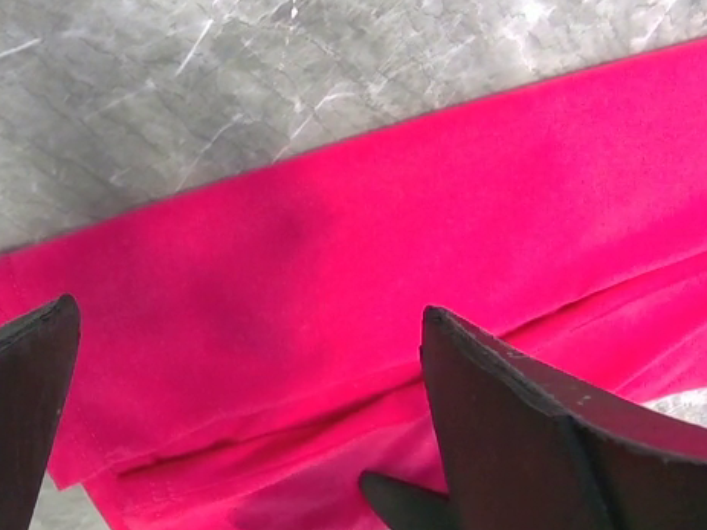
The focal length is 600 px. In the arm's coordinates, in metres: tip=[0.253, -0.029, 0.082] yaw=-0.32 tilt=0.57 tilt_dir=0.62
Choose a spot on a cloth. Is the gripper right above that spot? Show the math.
Cloth: pixel (576, 211)
Spot straight below the gripper: (183, 214)
Offset right in the picture ≈ 0.173 m
Offset up in the picture ≈ -0.017 m
Picture right, in the arm's axes = (cos(yaw), sin(yaw)) = (cos(-0.32), sin(-0.32)) = (0.949, -0.315)
Picture up, in the arm's axes = (-sin(yaw), cos(yaw)) = (0.315, 0.949)
Move = offset right * picture right + offset up * picture up = 0.173 * (0.949, -0.315) + (-0.017) * (0.315, 0.949) = (0.159, -0.071) m
Goal = tip + move = (0.253, -0.029) + (0.159, -0.071) = (0.412, -0.100) m
Length of the move = sqrt(0.159^2 + (-0.071)^2) = 0.174 m
Lined up (within 0.02 m)? 0.174 >= 0.02, so no
